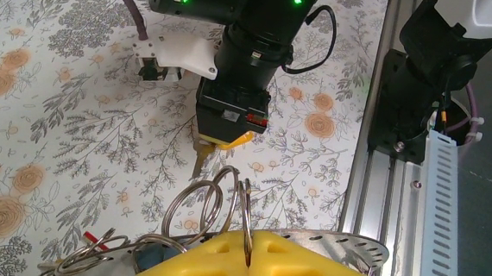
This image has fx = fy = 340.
Q1. Work out how far left or right the key at pixel <205, 149> is from the claw. In cm, please.
A1. left by 4.4 centimeters

Q2. Determine if the end effector, advanced 50 centimeters along its pointing direction, would still be short of the key at pixel <205, 149>.
A2. no

